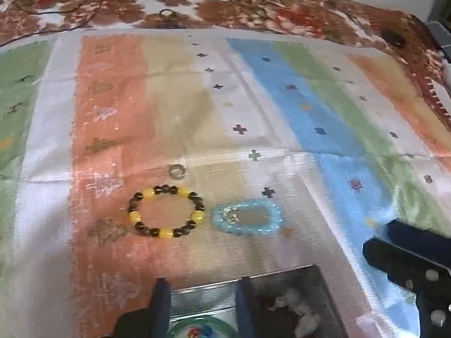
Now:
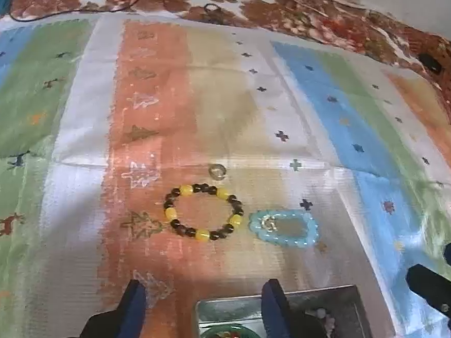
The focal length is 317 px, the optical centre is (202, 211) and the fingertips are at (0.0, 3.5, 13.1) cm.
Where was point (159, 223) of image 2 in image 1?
[124, 227]
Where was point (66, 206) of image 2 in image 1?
[37, 222]
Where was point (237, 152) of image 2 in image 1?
[195, 150]
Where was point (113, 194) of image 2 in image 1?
[79, 205]
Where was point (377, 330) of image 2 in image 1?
[349, 308]
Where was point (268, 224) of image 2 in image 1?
[230, 216]
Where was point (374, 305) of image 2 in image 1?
[344, 284]
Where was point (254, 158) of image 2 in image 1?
[212, 154]
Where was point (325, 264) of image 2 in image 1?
[291, 247]
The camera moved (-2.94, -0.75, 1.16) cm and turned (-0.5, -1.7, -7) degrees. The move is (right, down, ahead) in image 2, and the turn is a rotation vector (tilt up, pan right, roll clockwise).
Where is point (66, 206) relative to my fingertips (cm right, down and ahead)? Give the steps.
Match in image 1: (37, 222)
Lens distortion: too large to triangulate
Depth by eye ≈ 29.0 cm
Right of the camera ≈ -13.3 cm
Down from the camera ≈ -0.5 cm
From the fingertips = (right, down, depth) - fingertips = (-13.3, -0.5, 29.0) - (0.0, 3.5, 13.1) = (-13.3, -4.0, 15.9) cm
Between the fingers? no
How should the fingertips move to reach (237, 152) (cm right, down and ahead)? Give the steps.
Match in image 1: (195, 150)
Lens distortion: small
With the camera's turn undone = (195, 150) rotated by (0.5, 1.7, 7) degrees = (212, 147)
Disparity in x = 212 - 237 = -25 px
Pixels from centre = 212 - 202 = 10 px
Depth = (focal length × move right - pixels from centre × move ahead) / disparity = (317 × (-2.94) - 10 × 1.16) / (-25) = (-931.98 - 11.6) / (-25) = -943.58 / (-25) = 37.7 cm
Right of the camera ≈ 4.2 cm
Down from the camera ≈ -7.2 cm
From the fingertips = (right, down, depth) - fingertips = (4.2, -7.2, 37.7) - (0.0, 3.5, 13.1) = (4.2, -10.7, 24.6) cm
Between the fingers? no
